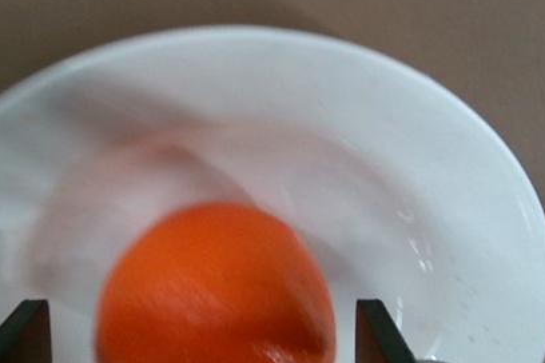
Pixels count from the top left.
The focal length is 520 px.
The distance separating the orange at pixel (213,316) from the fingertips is 2.5 centimetres.
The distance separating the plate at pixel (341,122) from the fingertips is 7.4 centimetres.
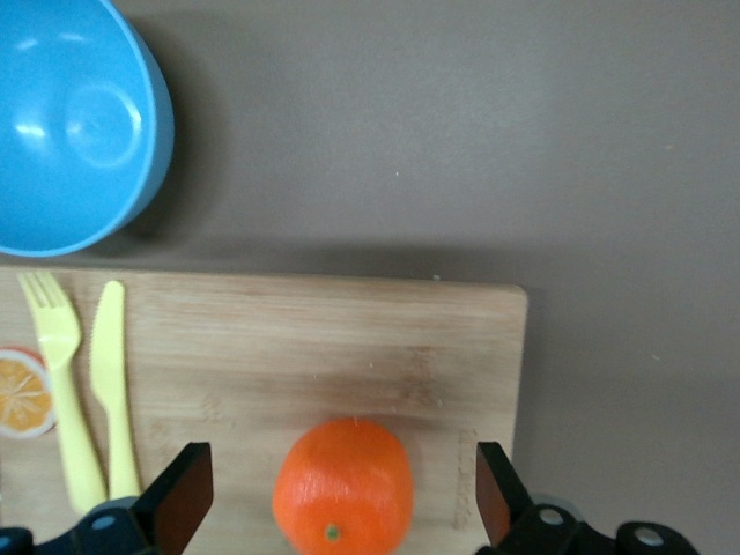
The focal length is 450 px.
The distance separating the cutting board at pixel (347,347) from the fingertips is 9.6 centimetres.
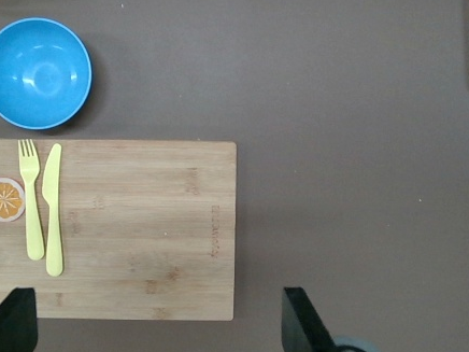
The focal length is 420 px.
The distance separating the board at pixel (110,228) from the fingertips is 39.9 centimetres.
